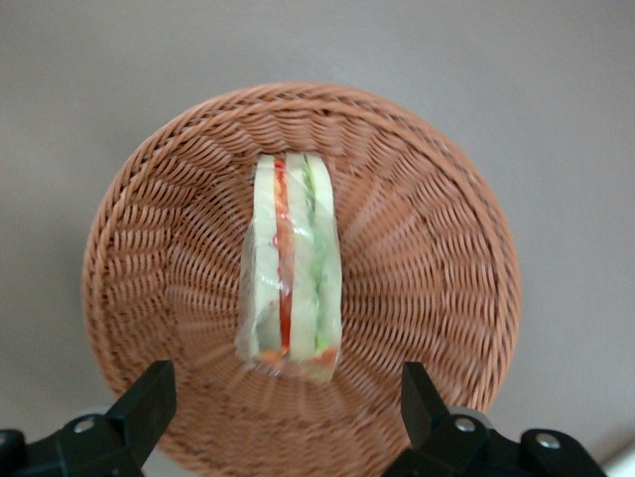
the surface at [303, 144] or the sandwich in front: sandwich
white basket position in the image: White basket not visible.
real distance the surface at [449, 361] to the surface at [312, 83] (metres): 0.214
basket in view: Yes.
